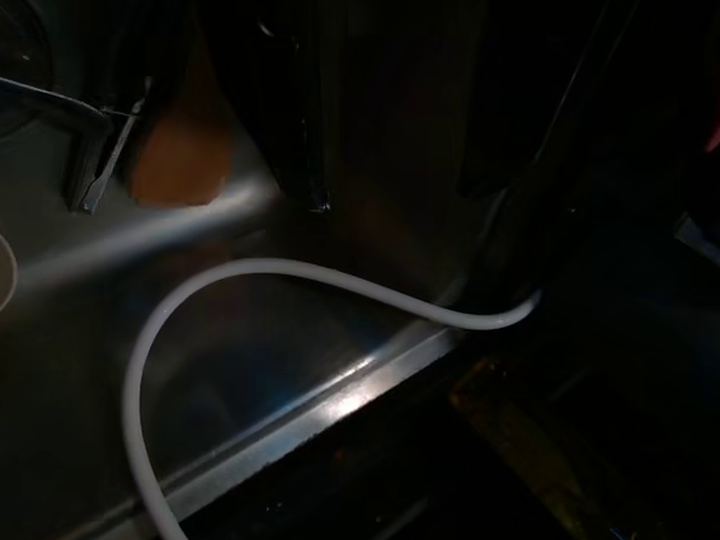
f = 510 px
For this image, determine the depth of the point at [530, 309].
I'd estimate 39.5 cm.
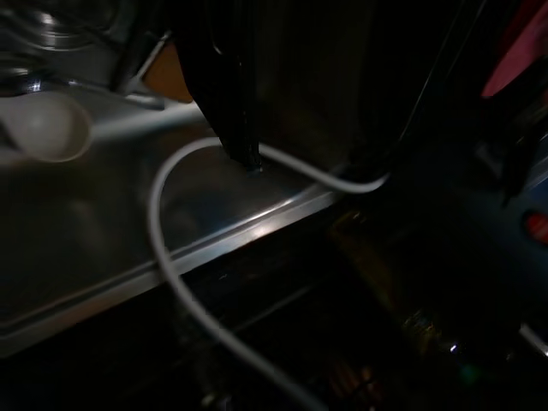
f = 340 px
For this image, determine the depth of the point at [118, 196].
I'd estimate 40.5 cm.
